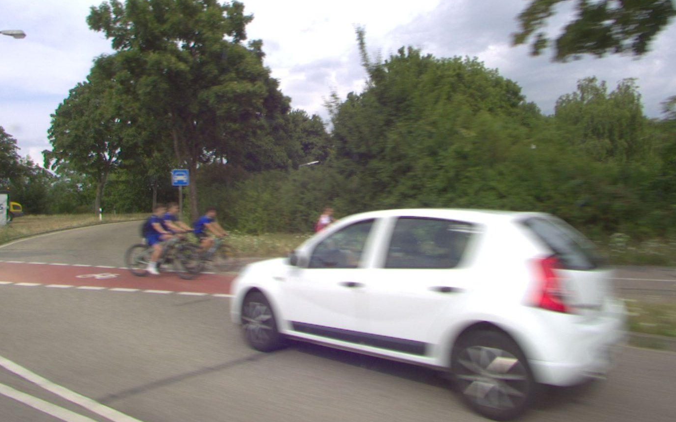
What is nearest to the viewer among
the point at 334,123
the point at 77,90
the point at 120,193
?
the point at 334,123

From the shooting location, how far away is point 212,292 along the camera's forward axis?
9180 millimetres

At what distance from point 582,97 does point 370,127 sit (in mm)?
30618

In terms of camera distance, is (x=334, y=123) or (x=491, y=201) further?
(x=334, y=123)

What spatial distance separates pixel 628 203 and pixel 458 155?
14.8 ft

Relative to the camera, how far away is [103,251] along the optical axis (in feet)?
55.9

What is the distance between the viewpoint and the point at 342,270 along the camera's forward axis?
4541 millimetres

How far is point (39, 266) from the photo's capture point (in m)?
12.1

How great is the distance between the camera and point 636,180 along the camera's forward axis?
14.1 metres

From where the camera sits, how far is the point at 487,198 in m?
14.0

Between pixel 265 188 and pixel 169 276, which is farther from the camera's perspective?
pixel 265 188

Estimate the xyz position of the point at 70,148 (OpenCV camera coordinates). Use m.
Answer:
(-22.66, -5.07, 39.86)

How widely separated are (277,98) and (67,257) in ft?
37.1

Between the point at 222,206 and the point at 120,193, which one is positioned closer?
the point at 222,206

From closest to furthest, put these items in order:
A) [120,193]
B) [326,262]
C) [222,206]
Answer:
[326,262]
[222,206]
[120,193]

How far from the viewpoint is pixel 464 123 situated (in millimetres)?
14825

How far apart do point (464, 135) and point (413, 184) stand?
2205 millimetres

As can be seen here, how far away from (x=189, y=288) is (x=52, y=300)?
8.04ft

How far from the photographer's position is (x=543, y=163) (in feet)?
45.9

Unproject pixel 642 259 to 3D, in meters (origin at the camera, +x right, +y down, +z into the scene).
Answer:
(7.00, 1.06, 11.54)

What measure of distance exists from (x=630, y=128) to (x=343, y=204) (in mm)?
29239

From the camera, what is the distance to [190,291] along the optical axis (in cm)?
912

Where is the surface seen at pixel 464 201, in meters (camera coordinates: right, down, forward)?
(3.63, -0.27, 14.13)
